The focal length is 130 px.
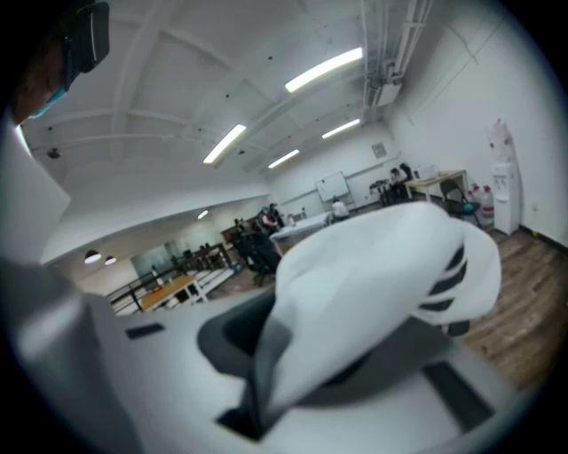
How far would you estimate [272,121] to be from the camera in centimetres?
283.5

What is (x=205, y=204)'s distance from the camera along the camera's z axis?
3.597 meters

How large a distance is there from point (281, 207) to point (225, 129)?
4246 mm

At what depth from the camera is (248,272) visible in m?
3.341

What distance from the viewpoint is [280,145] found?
4.629 meters

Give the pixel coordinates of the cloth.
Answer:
(373, 275)

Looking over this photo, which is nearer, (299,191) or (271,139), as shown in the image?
(271,139)

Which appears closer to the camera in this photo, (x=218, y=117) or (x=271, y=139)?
(x=218, y=117)

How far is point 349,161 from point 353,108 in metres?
2.057

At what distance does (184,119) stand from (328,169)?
202.33 inches

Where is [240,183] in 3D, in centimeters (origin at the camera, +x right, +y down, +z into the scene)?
(-183.9, -151.8, 497.1)

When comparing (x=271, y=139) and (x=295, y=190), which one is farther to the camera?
(x=295, y=190)

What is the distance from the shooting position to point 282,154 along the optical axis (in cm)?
490.7

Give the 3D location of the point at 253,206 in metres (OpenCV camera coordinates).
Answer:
(-1.683, -0.803, 6.379)

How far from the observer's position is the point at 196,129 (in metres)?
2.383

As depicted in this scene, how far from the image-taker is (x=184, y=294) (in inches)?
99.10

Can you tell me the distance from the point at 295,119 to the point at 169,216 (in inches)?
173.01

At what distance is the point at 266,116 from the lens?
2.758 m
